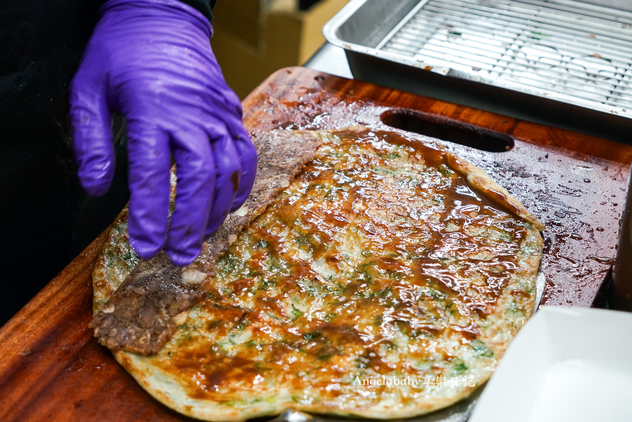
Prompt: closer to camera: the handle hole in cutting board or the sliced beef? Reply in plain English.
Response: When the handle hole in cutting board and the sliced beef are compared by distance to the camera, the closer is the sliced beef.

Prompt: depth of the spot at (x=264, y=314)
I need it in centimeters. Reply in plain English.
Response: The z-distance from the camera to the spot at (x=264, y=314) is 41.5 cm.

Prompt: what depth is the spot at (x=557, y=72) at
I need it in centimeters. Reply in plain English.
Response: The estimated depth of the spot at (x=557, y=72) from the camera is 61.9 cm.

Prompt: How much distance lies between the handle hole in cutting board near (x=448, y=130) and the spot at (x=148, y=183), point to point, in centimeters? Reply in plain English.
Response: The distance of the handle hole in cutting board near (x=448, y=130) from the spot at (x=148, y=183) is about 25.3 cm.

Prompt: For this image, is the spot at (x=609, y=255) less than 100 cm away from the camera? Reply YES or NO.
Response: YES

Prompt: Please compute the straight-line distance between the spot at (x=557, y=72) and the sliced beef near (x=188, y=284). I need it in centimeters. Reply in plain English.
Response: The straight-line distance between the spot at (x=557, y=72) and the sliced beef near (x=188, y=284) is 35.3 cm.

